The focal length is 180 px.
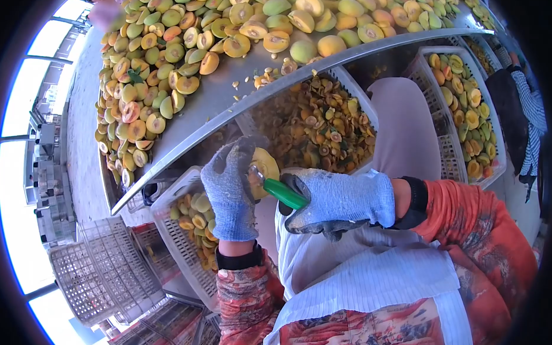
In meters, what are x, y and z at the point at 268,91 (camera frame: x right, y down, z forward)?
(-0.014, -0.151, 0.314)

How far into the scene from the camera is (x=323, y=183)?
0.581ft

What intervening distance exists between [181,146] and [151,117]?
17.1 cm

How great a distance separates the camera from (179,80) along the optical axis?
38.0cm

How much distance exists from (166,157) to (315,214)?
1.249ft

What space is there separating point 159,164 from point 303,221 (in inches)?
15.40

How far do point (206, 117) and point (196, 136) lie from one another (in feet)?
0.25

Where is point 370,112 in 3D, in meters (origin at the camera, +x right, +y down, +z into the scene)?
(0.268, -0.170, 0.444)

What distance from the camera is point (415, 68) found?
437 millimetres

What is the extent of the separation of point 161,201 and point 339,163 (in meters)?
0.69

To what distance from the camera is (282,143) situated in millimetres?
565

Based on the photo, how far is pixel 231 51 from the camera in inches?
13.87

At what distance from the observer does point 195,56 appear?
365 mm

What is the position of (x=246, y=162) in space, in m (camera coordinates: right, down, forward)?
(-0.033, -0.011, 0.204)

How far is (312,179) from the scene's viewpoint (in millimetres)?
187

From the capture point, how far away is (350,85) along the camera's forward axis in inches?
17.73

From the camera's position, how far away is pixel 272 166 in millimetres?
236

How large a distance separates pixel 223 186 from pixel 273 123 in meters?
0.46
